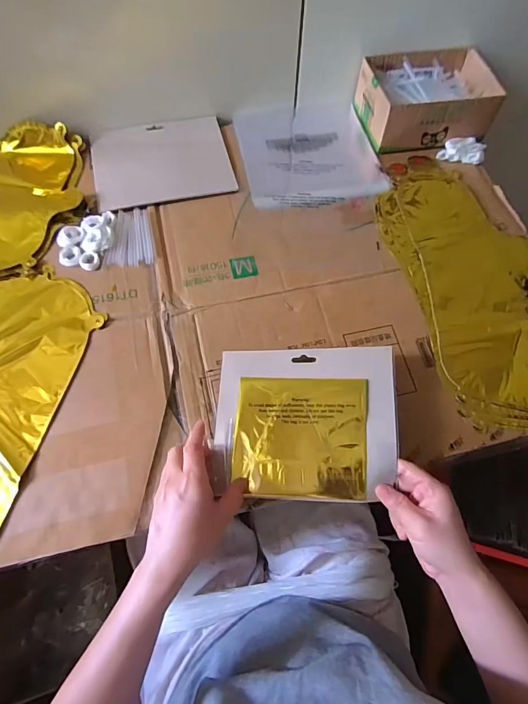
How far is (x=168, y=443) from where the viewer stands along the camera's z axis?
1.371 ft

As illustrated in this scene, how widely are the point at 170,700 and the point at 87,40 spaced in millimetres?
865

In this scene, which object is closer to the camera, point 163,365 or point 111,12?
point 163,365

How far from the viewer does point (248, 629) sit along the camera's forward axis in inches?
17.06

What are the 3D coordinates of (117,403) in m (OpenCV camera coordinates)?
(-0.164, 0.059, 0.433)

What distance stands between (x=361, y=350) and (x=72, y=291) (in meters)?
0.362

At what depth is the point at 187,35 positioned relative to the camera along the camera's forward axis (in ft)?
1.899

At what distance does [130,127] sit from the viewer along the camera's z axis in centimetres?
63.7

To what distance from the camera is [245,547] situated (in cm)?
57.6

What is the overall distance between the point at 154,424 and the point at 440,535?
1.008 ft

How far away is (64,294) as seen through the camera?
492 millimetres

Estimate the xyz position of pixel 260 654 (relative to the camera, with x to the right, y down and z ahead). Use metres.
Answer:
(-0.004, 0.330, 0.397)

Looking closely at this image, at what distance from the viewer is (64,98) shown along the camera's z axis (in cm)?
59.0

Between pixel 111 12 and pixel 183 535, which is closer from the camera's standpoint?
pixel 183 535

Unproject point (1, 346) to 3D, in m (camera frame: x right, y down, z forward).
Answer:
(-0.307, -0.005, 0.461)

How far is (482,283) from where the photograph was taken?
19.51 inches

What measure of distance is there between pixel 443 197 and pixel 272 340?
13.70 inches

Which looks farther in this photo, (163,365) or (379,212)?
(379,212)

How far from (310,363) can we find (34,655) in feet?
2.673

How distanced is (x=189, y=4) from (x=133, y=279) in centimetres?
38.4

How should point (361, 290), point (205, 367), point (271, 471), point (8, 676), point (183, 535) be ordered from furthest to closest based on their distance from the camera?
point (8, 676) > point (361, 290) > point (205, 367) > point (271, 471) > point (183, 535)

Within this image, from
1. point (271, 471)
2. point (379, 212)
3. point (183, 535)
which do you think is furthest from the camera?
point (379, 212)

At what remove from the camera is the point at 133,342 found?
1.528 ft
